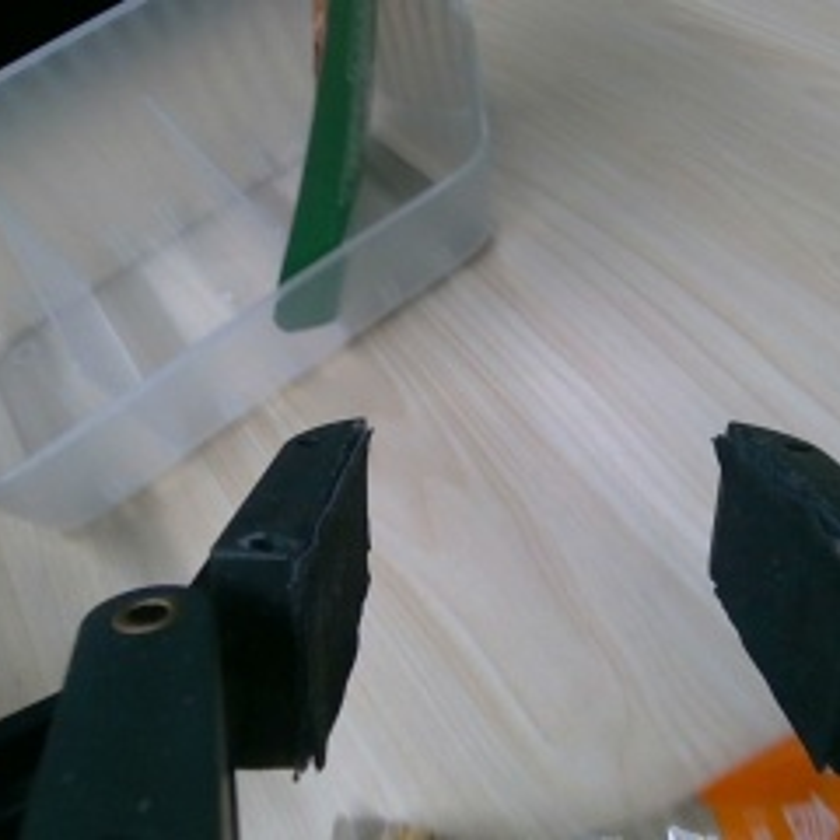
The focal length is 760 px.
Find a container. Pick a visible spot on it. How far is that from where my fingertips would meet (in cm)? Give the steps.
Where the fingertips would meet: pixel (528, 464), depth ≈ 11.2 cm
Container: pixel (22, 260), depth ≈ 31.9 cm
Ahead = object depth - fingertip depth = 31.9 - 11.2 = 20.7 cm
Right of the fingertips ≈ -19.6 cm
Down from the fingertips ≈ -7.4 cm
Straight-line distance = √(ahead² + right² + down²) = √(20.7² + (-19.6)² + (-7.4)²) = 29.5 cm
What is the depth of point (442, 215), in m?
0.28
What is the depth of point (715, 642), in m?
0.22
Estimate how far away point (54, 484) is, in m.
0.25
